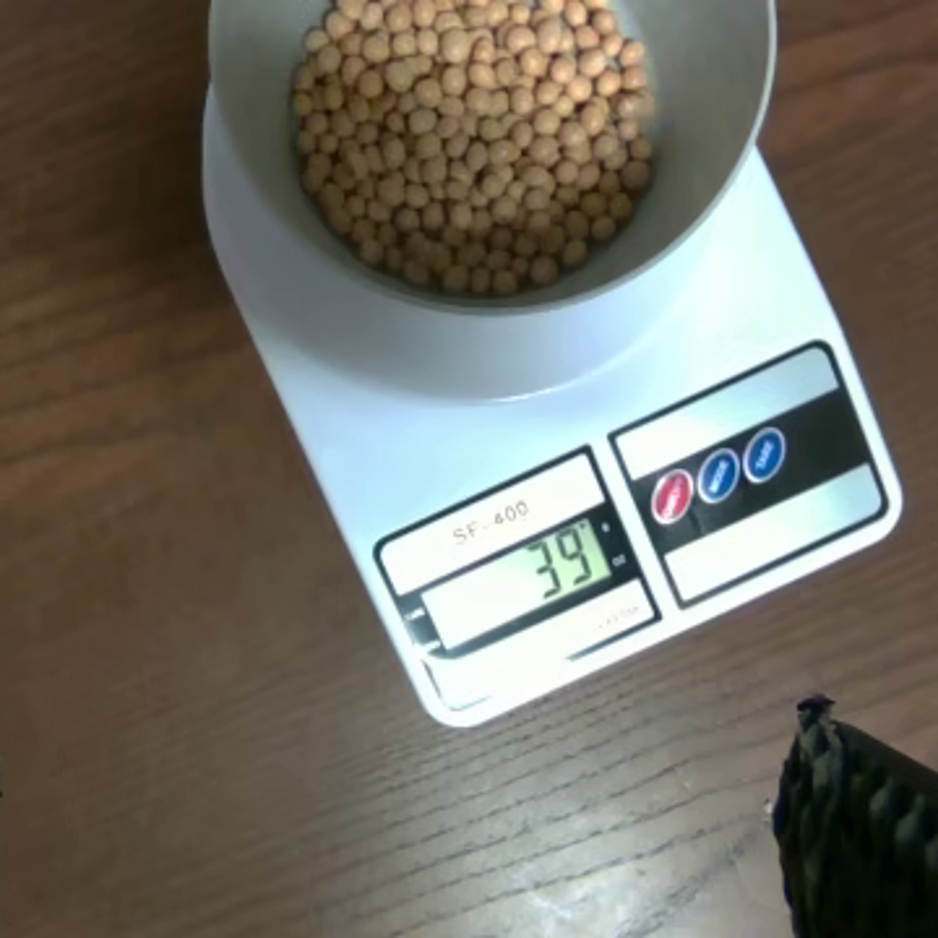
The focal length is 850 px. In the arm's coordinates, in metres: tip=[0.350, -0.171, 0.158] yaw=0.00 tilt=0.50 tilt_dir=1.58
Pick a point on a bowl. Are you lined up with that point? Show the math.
Bowl: pixel (710, 37)
Where the gripper would land: (390, 614)
Error right in the picture ≈ 0.075 m
Error up in the picture ≈ 0.143 m
Picture right, in the arm's axes = (cos(yaw), sin(yaw)) = (cos(0.00), sin(0.00)) = (1.000, 0.000)
Picture up, in the arm's axes = (-sin(yaw), cos(yaw)) = (0.000, 1.000)
Move = error right · picture right + error up · picture up = 0.075 · (1.000, 0.000) + 0.143 · (0.000, 1.000) = (0.075, 0.143) m
Target = tip + move = (0.350, -0.171) + (0.075, 0.143) = (0.425, -0.028) m
Distance to move = √(0.075² + 0.143²) = 0.161 m
Lined up (within 0.02 m)? 0.161 ≥ 0.02, so no
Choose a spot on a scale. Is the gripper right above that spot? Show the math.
Scale: pixel (571, 517)
Where the gripper would land: (390, 614)
Error right in the picture ≈ 0.051 m
Error up in the picture ≈ 0.028 m
Picture right, in the arm's axes = (cos(yaw), sin(yaw)) = (cos(0.00), sin(0.00)) = (1.000, 0.000)
Picture up, in the arm's axes = (-sin(yaw), cos(yaw)) = (0.000, 1.000)
Move = error right · picture right + error up · picture up = 0.051 · (1.000, 0.000) + 0.028 · (0.000, 1.000) = (0.051, 0.028) m
Target = tip + move = (0.350, -0.171) + (0.051, 0.028) = (0.401, -0.143) m
Distance to move = √(0.051² + 0.028²) = 0.058 m
Lined up (within 0.02 m)? 0.058 ≥ 0.02, so no
